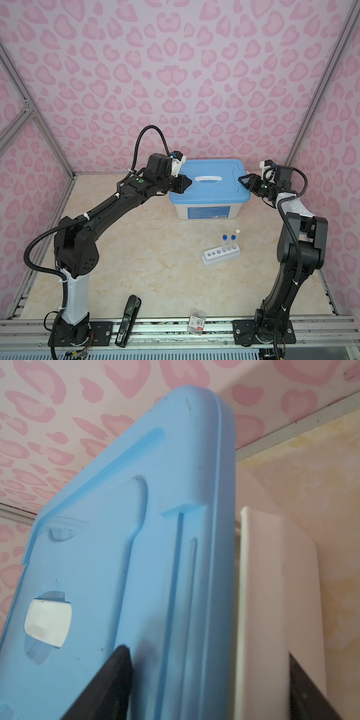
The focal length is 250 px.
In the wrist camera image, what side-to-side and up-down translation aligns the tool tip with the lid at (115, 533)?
Left: 4.5 cm, up: 1.8 cm
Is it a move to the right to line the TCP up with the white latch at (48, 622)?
No
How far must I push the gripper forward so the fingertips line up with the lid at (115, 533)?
5.8 cm
